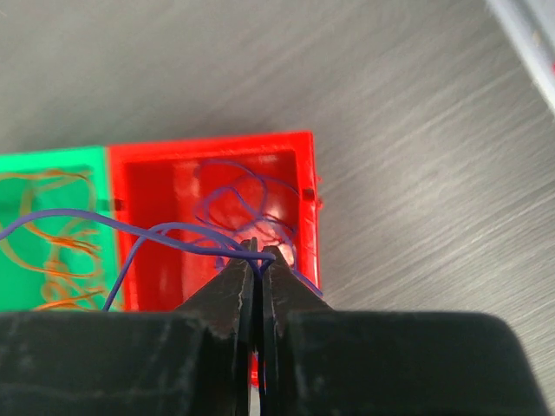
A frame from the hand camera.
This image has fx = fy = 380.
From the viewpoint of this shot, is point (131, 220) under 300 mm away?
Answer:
Yep.
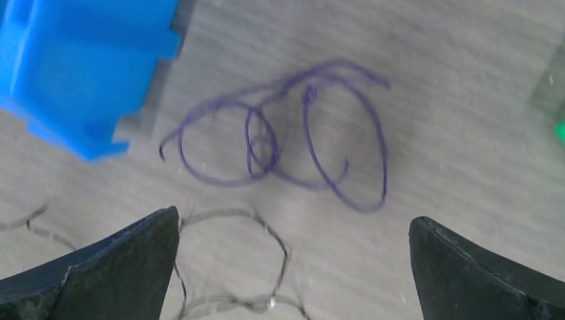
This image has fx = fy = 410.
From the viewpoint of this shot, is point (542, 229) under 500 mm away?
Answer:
Yep.
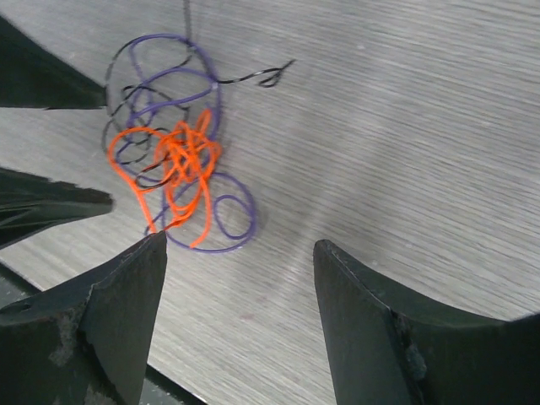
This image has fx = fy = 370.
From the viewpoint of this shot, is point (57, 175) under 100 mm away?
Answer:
Nope.
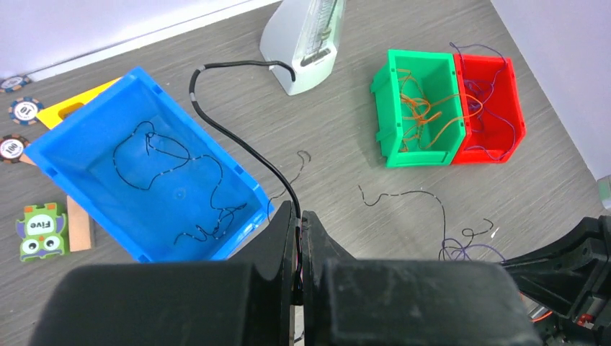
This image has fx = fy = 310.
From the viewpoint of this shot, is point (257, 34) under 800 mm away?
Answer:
Yep.
